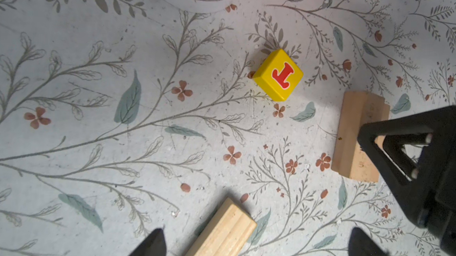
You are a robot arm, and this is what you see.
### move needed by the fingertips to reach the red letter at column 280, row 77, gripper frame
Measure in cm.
2.1 right, 2.4 up, 11.6 forward

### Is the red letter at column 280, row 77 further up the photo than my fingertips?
yes

